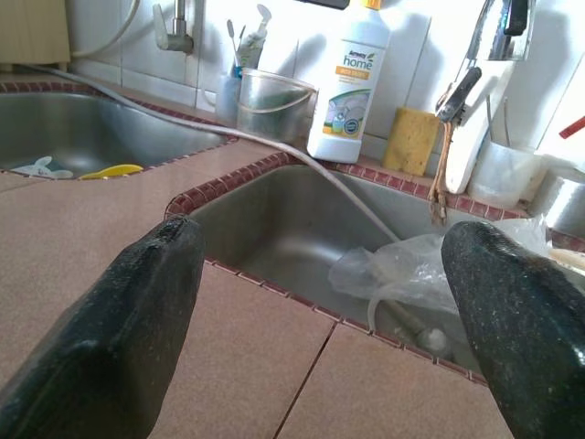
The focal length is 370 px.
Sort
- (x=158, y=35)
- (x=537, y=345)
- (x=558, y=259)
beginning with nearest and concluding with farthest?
(x=537, y=345) < (x=558, y=259) < (x=158, y=35)

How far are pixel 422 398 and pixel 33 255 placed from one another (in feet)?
0.822

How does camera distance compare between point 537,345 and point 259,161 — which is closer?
point 537,345

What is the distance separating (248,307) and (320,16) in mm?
511

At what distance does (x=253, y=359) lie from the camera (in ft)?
0.635

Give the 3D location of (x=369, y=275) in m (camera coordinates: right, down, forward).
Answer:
(0.098, 0.079, 0.466)

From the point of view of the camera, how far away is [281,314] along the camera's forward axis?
0.755 ft

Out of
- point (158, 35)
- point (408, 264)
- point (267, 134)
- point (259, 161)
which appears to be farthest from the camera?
point (158, 35)

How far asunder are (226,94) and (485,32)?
0.386 m

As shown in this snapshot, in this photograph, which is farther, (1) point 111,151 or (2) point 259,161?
(1) point 111,151

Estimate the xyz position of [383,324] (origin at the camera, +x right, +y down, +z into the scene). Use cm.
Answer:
(11.3, 13.7, 45.5)

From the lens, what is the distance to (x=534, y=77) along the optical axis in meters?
0.491

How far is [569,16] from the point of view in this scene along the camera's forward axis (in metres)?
0.457

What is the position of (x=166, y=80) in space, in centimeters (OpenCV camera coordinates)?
(-25.0, -26.6, 73.0)

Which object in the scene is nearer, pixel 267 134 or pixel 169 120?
pixel 267 134

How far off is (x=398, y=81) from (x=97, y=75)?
2.091 ft

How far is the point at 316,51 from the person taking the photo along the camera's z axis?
59.6 cm

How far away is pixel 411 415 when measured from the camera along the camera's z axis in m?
0.181

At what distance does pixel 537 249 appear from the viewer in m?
0.373

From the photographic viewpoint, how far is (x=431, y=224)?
1.721 ft

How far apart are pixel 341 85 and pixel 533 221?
0.952ft

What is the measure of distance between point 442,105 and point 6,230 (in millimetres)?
476

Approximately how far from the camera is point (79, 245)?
25.5 centimetres
